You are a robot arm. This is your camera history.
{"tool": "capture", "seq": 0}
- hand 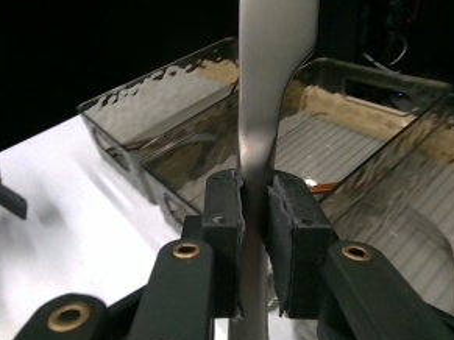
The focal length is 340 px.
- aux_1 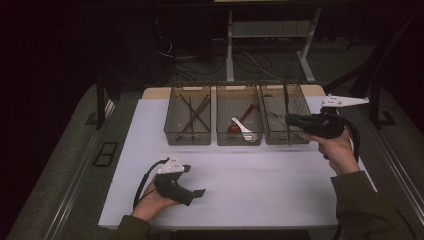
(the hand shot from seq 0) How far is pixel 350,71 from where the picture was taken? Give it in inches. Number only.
15.4
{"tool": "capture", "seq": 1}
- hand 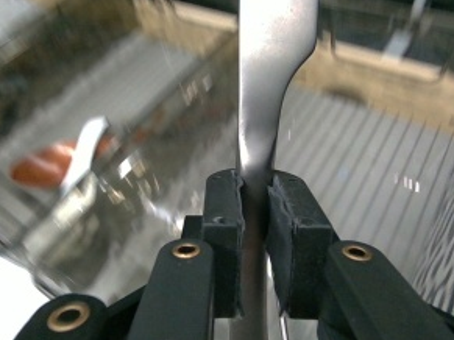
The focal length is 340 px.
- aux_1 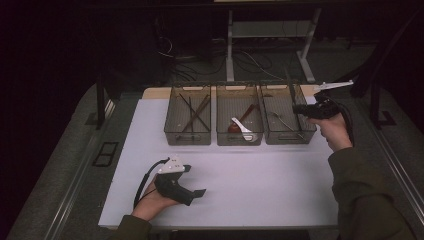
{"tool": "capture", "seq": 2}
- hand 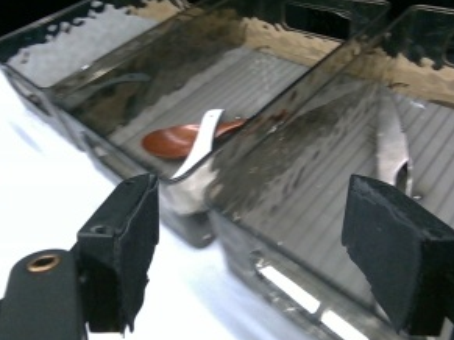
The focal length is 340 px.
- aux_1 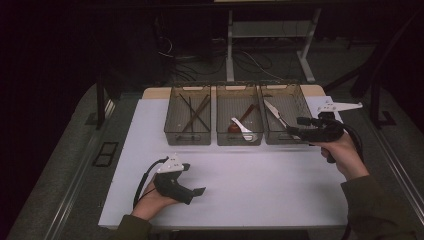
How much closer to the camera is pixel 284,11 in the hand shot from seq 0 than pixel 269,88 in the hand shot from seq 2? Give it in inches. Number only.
11.1
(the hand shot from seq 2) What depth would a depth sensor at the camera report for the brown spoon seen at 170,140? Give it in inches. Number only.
11.7
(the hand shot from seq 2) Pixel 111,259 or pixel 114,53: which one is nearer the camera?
pixel 111,259
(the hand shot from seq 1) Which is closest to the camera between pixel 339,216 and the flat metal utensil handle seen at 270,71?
flat metal utensil handle seen at 270,71
